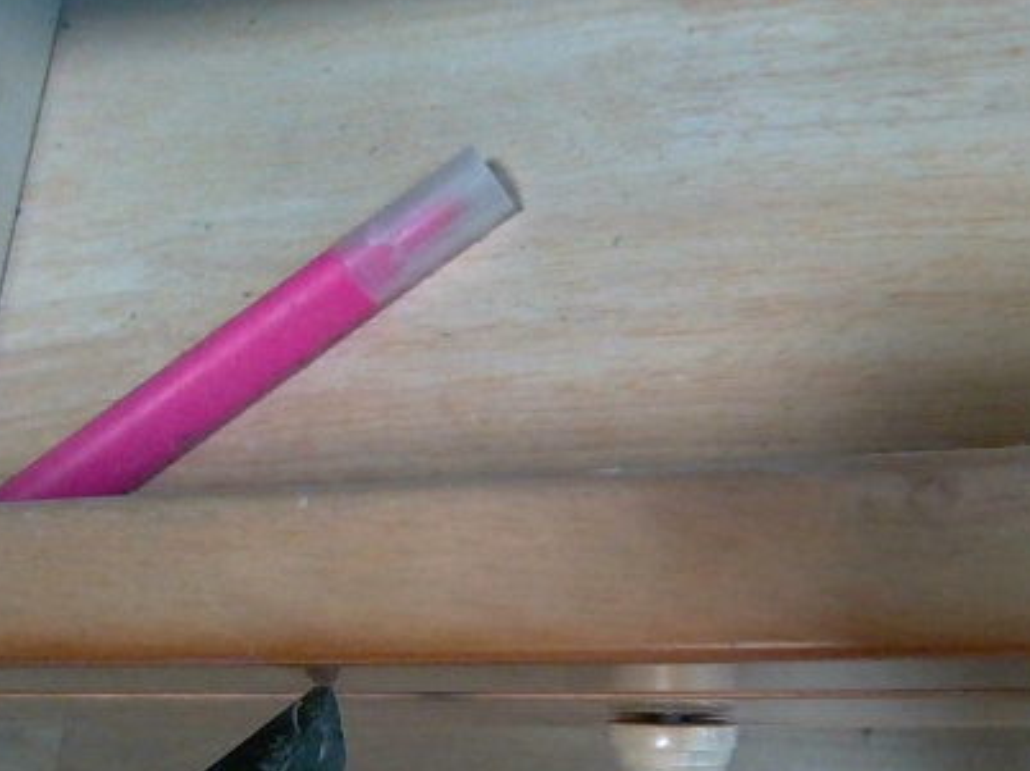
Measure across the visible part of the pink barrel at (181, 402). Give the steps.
Actual size ≈ 1.7 cm
Edge pixels: (158, 371), (207, 437)
Size in pixels = √((207 - 158)² + (437 - 371)²) = 82 px
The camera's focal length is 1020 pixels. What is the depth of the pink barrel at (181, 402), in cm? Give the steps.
Distance = focal length · actual size / size in pixels = 1020 · 1.7 / 82 = 21.1 cm
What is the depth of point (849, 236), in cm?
18.9
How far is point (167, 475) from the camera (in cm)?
20.8
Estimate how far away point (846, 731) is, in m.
0.450
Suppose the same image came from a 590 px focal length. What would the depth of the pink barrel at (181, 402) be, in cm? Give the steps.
Distance = focal length · actual size / size in pixels = 590 · 1.7 / 82 = 12.2 cm
